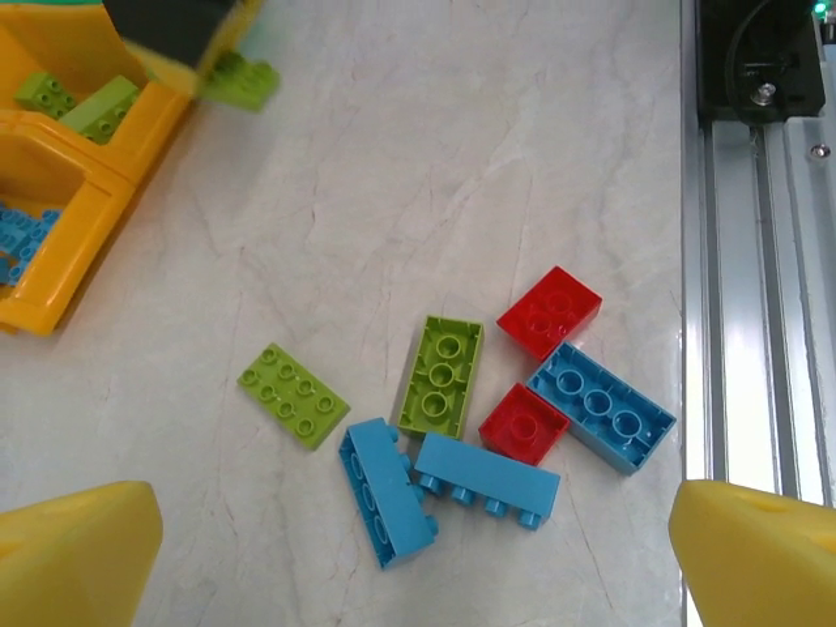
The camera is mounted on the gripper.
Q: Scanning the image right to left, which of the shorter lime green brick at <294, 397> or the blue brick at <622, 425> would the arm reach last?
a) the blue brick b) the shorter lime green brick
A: b
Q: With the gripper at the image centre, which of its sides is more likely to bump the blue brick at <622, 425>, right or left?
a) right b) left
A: a
